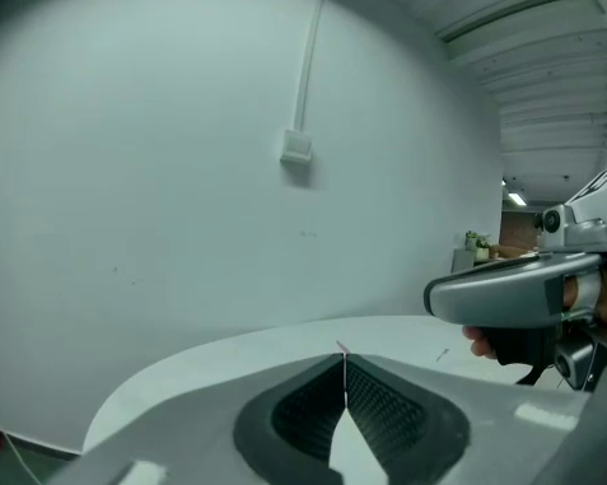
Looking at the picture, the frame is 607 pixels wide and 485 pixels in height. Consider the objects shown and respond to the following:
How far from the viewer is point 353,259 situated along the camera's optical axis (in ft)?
2.294

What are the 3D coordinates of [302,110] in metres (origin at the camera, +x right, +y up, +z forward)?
(-0.019, 0.435, 0.579)

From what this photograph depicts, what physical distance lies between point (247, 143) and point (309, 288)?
1.633 ft

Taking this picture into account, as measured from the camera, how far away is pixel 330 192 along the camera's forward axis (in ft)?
2.121

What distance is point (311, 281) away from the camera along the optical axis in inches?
25.58

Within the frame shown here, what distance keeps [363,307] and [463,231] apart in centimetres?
89.4

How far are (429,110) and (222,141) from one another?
101.2 cm

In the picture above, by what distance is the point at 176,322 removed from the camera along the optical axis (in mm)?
512

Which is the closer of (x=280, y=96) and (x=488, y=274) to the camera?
(x=488, y=274)

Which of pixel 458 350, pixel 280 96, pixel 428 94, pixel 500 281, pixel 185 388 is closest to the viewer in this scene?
pixel 500 281

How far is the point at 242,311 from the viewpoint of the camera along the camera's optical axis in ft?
1.899

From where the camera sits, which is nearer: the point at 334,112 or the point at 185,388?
the point at 185,388

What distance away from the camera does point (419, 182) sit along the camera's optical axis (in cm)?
79.0

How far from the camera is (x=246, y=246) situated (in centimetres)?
57.3

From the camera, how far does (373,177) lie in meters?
0.700

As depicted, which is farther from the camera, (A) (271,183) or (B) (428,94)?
(B) (428,94)

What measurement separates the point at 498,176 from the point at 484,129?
18.17 inches

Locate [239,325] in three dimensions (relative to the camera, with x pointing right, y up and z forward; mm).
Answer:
(-207, -255, 577)

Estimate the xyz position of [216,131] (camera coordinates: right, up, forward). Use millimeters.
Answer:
(-256, 315, 514)

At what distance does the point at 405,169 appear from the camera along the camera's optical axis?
2.474 ft

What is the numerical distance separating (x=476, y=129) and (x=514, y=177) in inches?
117.07

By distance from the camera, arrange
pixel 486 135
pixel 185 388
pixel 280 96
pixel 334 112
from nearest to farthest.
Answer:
1. pixel 185 388
2. pixel 280 96
3. pixel 334 112
4. pixel 486 135

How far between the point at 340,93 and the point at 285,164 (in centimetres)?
36.3
